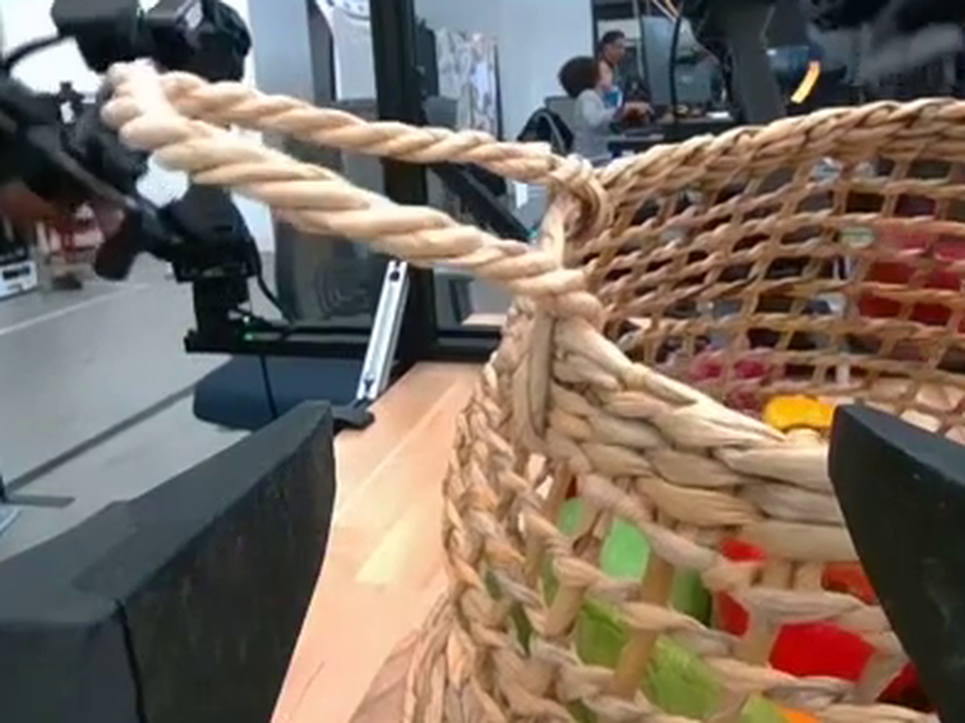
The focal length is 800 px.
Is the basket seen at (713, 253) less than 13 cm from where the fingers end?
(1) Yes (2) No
(2)
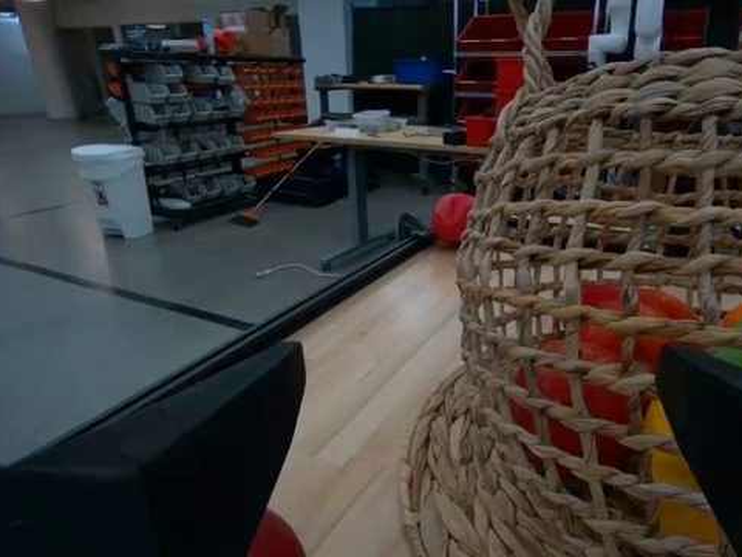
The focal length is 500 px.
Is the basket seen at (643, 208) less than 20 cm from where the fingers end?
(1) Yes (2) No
(1)
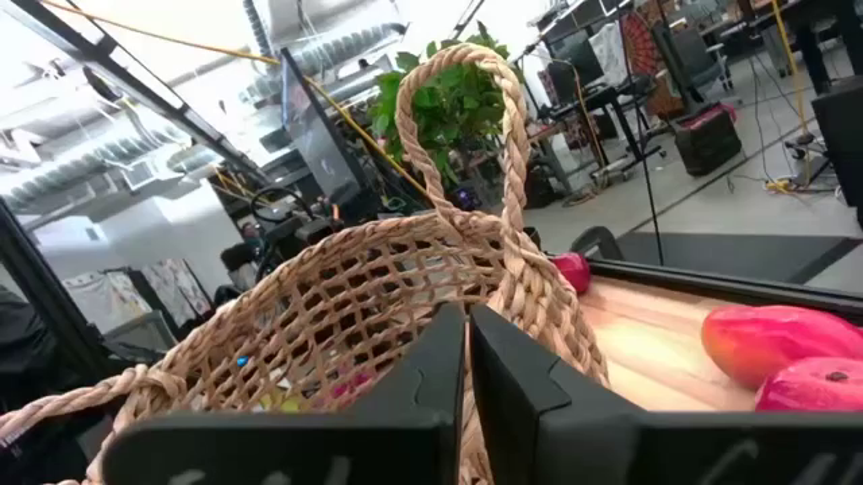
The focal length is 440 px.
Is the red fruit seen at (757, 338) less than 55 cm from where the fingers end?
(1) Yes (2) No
(1)
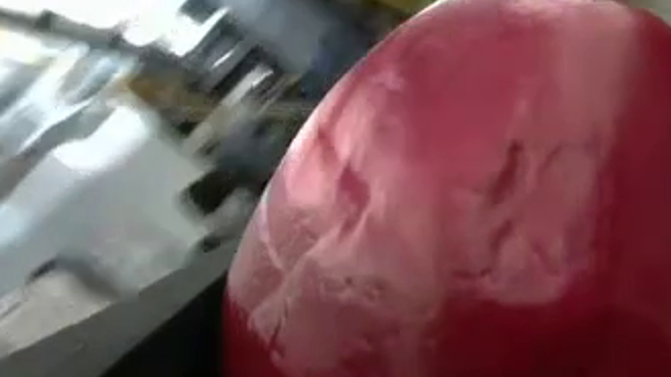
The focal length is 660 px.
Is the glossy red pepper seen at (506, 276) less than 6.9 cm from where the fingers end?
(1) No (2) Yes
(2)
